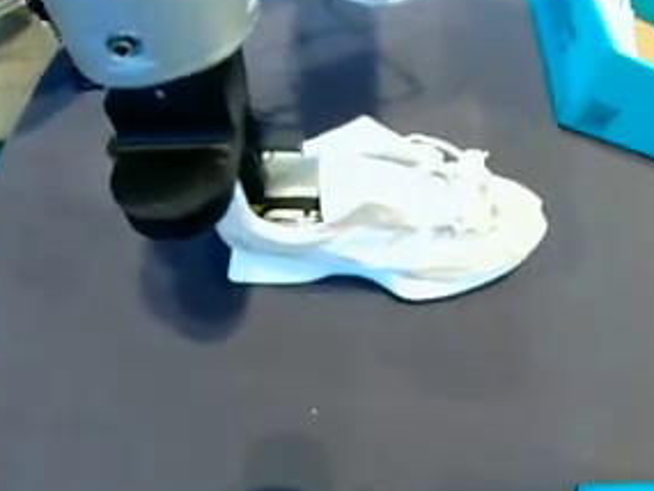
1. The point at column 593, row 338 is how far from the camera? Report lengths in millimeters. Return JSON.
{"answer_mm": 419}
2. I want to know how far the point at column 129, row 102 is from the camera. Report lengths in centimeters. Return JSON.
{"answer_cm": 23.3}
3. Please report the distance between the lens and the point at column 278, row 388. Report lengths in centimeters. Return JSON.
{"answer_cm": 38.2}
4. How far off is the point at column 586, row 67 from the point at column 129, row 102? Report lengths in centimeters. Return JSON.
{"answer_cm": 47.1}
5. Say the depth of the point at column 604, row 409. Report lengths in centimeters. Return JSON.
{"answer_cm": 38.9}
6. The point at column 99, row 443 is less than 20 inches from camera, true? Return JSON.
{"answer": true}
